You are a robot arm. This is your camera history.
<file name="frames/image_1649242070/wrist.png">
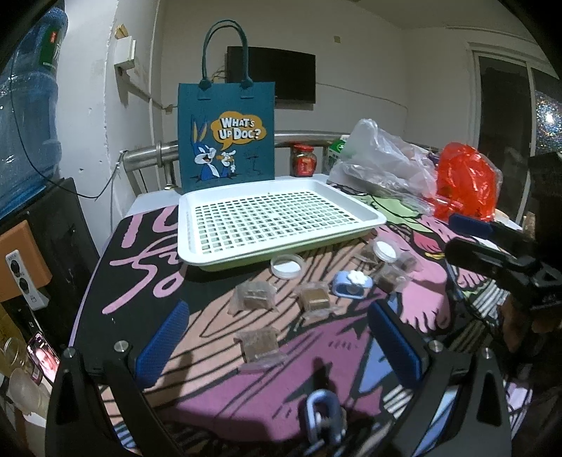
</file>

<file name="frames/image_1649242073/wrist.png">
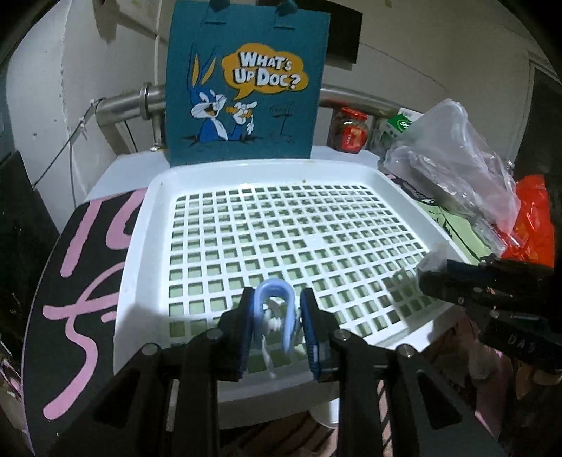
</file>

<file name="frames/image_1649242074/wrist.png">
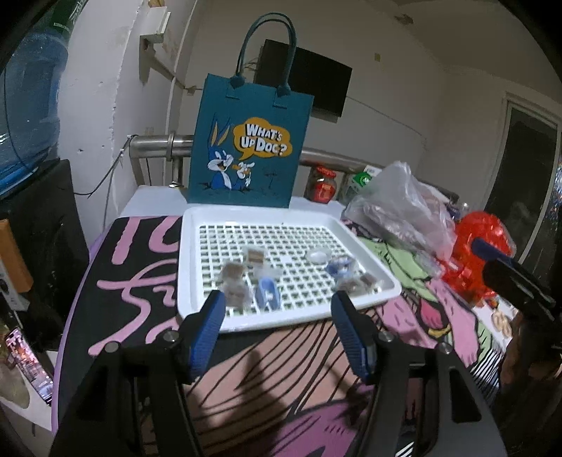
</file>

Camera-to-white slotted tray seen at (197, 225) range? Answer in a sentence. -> It's about 36.9 cm away.
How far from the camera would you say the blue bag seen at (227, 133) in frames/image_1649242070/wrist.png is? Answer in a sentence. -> It's 50.6 cm away.
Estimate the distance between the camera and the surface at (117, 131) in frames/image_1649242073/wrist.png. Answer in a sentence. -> It's about 37.8 cm away.
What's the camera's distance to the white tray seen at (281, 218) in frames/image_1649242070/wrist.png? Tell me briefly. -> Around 37.2 cm.
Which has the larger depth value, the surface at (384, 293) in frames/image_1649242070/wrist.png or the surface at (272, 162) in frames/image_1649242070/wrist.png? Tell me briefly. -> Farther: the surface at (272, 162) in frames/image_1649242070/wrist.png
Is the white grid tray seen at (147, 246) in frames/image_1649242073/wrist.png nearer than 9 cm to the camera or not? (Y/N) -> N.
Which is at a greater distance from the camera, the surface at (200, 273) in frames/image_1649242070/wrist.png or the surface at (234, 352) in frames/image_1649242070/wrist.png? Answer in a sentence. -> The surface at (200, 273) in frames/image_1649242070/wrist.png is the farther one.
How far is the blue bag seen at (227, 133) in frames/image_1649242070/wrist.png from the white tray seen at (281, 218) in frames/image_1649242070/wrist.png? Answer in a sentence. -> I get 30.5 cm.
